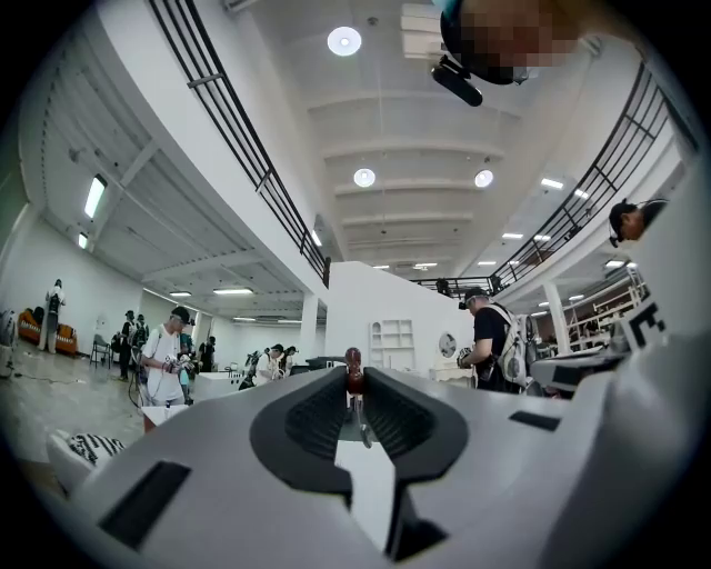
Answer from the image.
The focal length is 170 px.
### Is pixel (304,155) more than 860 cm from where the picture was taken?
No

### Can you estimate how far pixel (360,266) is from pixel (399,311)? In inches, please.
Around 69.4 in, point to point.

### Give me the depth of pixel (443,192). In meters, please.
About 5.822 m.

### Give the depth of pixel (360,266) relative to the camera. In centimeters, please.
Somewhere near 499.3 cm.

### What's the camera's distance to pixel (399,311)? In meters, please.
Approximately 4.238 m.

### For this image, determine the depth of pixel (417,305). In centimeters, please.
I'd estimate 426.6 cm.

